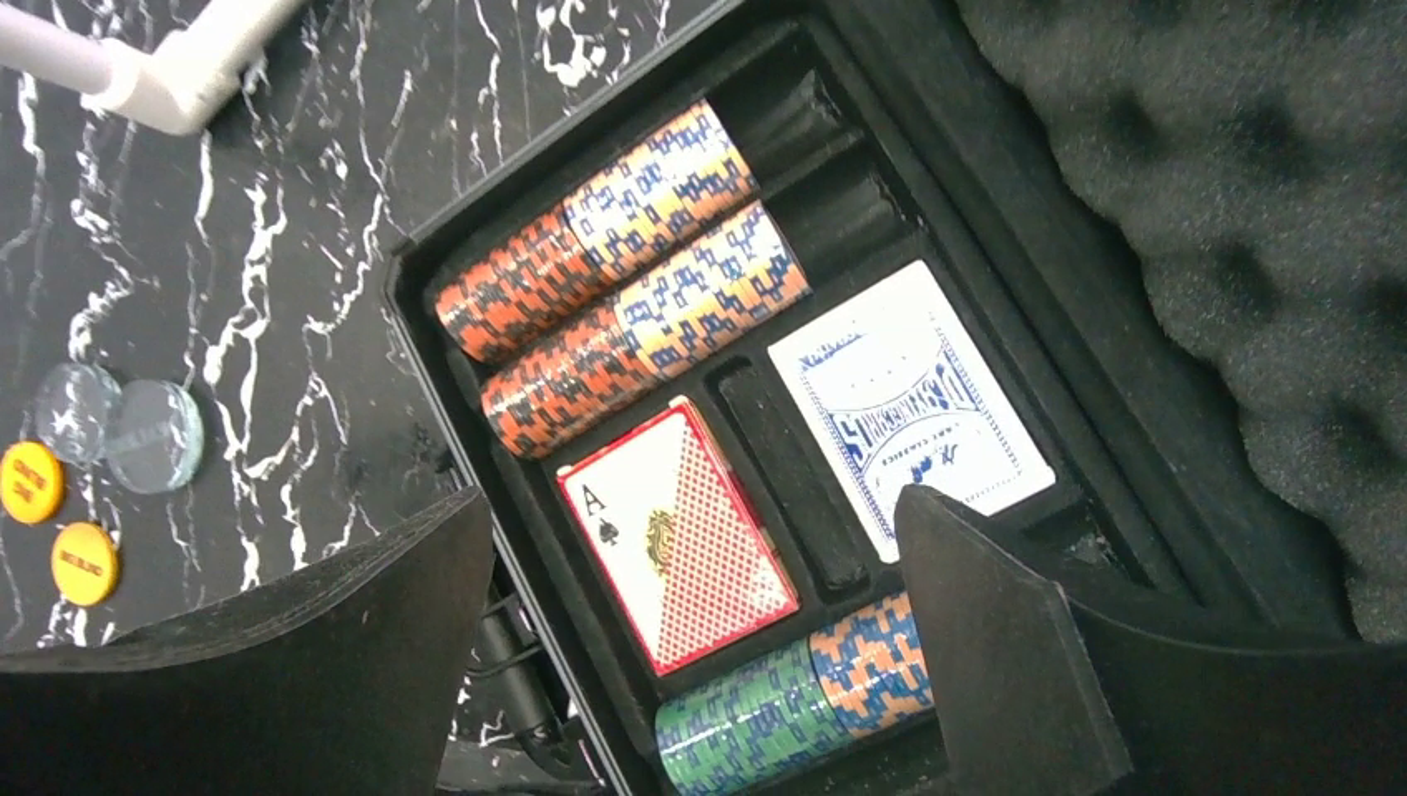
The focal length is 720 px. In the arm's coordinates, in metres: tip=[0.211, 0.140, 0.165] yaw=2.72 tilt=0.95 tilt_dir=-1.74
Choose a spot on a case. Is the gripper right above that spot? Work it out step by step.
Case: pixel (1155, 506)
Spot straight below the gripper: (809, 467)
Gap right in the image ≈ 0.109 m
Gap up in the image ≈ -0.009 m
Image right, in the arm's axes = (cos(yaw), sin(yaw)) = (cos(2.72), sin(2.72)) = (-0.912, 0.409)
Image up, in the arm's axes = (-sin(yaw), cos(yaw)) = (-0.409, -0.912)
Move = gap right × image right + gap up × image up = 0.109 × (-0.912, 0.409) + (-0.009) × (-0.409, -0.912) = (-0.096, 0.053) m
New position = tip + move = (0.211, 0.140) + (-0.096, 0.053) = (0.115, 0.193) m
Distance to move = √((-0.096)² + 0.053²) = 0.110 m
Lined up (within 0.02 m)? 0.110 ≥ 0.02, so no
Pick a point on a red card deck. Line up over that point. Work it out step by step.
Red card deck: pixel (657, 501)
Spot straight below the gripper: (809, 467)
Gap right in the image ≈ -0.059 m
Gap up in the image ≈ -0.013 m
Image right, in the arm's axes = (cos(yaw), sin(yaw)) = (cos(2.72), sin(2.72)) = (-0.912, 0.409)
Image up, in the arm's axes = (-sin(yaw), cos(yaw)) = (-0.409, -0.912)
Move = gap right × image right + gap up × image up = -0.059 × (-0.912, 0.409) + (-0.013) × (-0.409, -0.912) = (0.059, -0.012) m
New position = tip + move = (0.211, 0.140) + (0.059, -0.012) = (0.270, 0.128) m
Distance to move = √(0.059² + (-0.012)²) = 0.060 m
Already lined up (within 0.02 m)? 0.060 ≥ 0.02, so no
